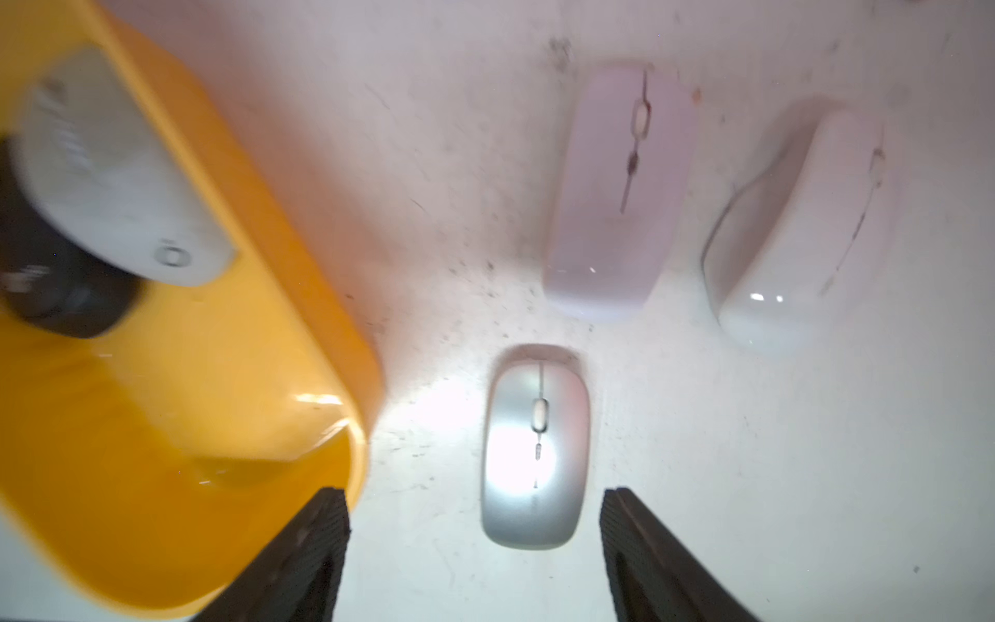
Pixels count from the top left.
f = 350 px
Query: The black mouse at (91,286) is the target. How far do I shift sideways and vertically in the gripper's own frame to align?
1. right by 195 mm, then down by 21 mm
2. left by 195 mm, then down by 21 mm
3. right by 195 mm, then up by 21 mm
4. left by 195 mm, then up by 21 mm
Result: 4.
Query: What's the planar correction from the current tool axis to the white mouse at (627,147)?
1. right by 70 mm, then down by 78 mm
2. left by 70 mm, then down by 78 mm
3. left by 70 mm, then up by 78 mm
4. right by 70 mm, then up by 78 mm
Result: 4.
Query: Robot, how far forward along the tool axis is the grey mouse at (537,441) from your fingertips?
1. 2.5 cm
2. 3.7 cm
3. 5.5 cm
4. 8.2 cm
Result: 4.
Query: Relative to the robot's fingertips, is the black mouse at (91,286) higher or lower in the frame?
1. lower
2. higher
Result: 2.
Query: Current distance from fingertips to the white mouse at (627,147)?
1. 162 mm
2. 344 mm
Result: 1.
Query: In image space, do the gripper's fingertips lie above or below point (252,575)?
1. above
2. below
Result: 1.
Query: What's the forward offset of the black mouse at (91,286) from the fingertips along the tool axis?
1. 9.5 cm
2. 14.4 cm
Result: 1.
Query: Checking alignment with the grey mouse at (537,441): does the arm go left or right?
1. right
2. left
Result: 1.
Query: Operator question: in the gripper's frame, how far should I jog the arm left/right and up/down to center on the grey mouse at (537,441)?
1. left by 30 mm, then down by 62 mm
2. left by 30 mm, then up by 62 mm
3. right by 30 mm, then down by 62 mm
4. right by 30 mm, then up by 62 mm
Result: 3.
